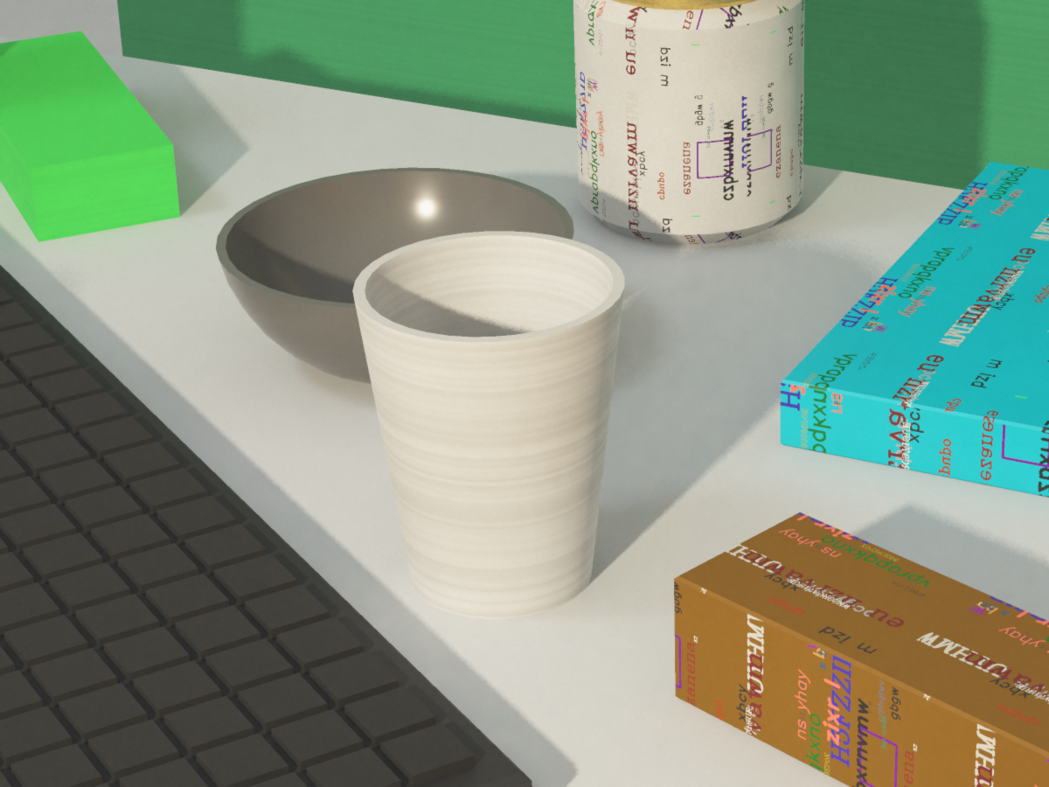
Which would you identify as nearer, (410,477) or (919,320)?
(410,477)

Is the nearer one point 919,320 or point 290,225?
point 919,320

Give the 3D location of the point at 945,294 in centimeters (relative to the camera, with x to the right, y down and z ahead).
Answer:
(12.8, -3.0, 84.7)

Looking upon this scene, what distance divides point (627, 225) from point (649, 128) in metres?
0.037

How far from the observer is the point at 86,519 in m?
0.746

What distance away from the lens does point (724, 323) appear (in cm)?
88.4

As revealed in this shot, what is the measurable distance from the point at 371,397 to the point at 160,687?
0.193 meters

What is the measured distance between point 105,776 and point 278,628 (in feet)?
0.226

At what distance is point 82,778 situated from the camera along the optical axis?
63.5 cm

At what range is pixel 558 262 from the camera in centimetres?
73.5

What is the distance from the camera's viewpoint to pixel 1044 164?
1.162 m

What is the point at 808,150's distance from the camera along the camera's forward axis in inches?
47.77

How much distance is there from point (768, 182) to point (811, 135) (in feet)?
0.921

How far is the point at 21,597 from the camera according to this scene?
71.0cm

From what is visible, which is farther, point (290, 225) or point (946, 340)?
point (290, 225)

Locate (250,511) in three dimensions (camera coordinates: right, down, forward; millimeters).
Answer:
(-74, 32, 753)

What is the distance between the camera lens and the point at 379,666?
67.4cm

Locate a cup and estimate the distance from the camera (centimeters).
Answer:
[494,411], 69.0 centimeters
